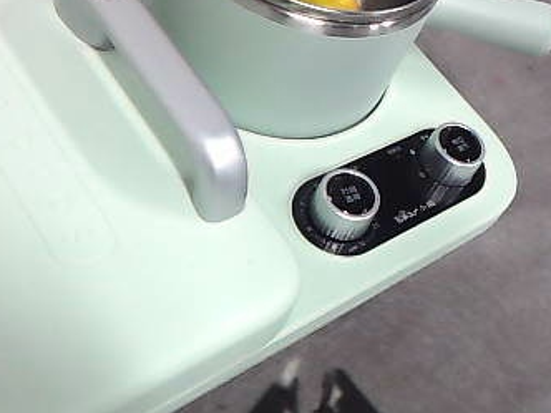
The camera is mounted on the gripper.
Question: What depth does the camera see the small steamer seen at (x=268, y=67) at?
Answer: 14.7 inches.

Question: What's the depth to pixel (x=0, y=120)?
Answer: 13.4 inches.

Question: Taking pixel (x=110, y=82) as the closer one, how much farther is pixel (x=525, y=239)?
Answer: 5.1 inches.

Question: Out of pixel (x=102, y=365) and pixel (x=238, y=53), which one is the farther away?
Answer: Pixel (x=238, y=53).

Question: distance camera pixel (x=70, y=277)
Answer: 12.2 inches.

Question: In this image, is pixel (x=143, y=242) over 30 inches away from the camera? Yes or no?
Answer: No.

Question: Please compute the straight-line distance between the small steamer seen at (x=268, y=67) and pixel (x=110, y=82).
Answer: 3.0 inches.

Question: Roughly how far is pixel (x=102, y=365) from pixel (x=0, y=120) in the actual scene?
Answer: 4.9 inches.

